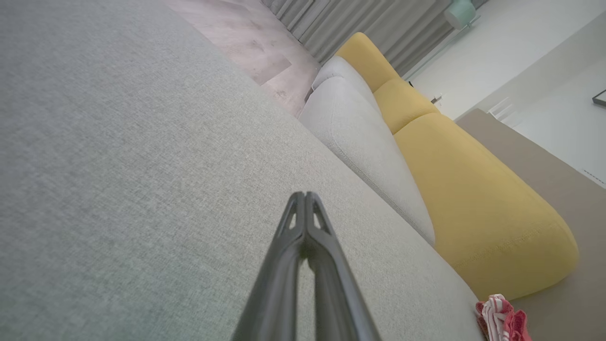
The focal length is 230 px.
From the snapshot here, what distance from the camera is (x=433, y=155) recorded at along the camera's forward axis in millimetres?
1177

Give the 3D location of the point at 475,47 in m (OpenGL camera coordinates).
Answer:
(1.760, 1.362, -2.274)

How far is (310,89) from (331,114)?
57.90 inches

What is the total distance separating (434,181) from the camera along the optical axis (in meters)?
1.044

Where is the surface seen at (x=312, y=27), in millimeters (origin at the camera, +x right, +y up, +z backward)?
(142, 2162, -3216)

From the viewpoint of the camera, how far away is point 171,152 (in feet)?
0.551

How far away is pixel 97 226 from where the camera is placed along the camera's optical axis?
114 millimetres

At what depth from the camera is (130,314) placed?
4.17 inches

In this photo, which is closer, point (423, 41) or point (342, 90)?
point (342, 90)

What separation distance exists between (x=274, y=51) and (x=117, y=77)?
2.137 metres

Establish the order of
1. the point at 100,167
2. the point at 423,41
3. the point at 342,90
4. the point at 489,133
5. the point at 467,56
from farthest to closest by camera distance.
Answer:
the point at 423,41
the point at 467,56
the point at 489,133
the point at 342,90
the point at 100,167

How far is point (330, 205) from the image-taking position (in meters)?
0.280

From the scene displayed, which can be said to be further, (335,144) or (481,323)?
(335,144)

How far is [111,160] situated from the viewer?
136 millimetres

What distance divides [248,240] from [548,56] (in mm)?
2303

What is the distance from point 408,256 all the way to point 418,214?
0.438 m

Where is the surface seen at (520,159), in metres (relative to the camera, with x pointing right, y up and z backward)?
(1.122, 0.106, -1.147)

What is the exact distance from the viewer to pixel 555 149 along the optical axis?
4.309ft

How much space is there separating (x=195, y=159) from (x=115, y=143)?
51 mm

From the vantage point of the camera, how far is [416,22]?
3.023 meters

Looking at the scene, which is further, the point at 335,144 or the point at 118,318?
the point at 335,144

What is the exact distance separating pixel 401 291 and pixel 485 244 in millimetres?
633

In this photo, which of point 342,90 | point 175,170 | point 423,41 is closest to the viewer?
point 175,170
